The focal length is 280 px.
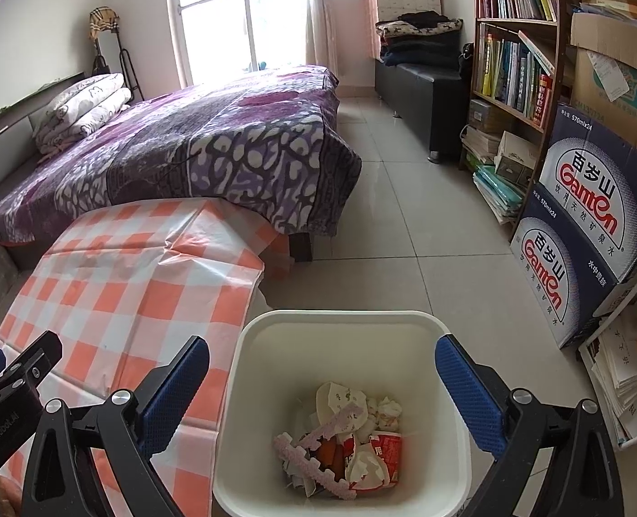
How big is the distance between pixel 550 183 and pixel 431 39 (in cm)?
130.2

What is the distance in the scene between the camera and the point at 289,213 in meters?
0.520

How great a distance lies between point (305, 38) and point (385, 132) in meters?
1.294

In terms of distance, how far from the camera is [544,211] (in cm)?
52.0

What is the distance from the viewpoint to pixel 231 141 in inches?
19.88

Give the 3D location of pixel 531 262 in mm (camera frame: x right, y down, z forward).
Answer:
(573, 8, 594)

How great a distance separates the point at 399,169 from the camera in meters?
1.075

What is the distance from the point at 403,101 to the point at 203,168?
1244mm

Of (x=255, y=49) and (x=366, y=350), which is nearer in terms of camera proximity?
(x=366, y=350)

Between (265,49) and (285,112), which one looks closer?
(285,112)

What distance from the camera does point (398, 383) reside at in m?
0.373

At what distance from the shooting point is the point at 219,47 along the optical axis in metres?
1.921

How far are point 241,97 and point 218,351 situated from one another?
33.01 inches

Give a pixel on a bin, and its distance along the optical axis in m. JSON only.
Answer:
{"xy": [337, 333], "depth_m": 0.306}

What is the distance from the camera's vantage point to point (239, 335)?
283mm

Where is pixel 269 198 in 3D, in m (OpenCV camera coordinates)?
(-0.094, -0.116, 0.525)

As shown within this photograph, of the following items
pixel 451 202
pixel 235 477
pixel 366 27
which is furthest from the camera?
pixel 366 27

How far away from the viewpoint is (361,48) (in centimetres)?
184.9
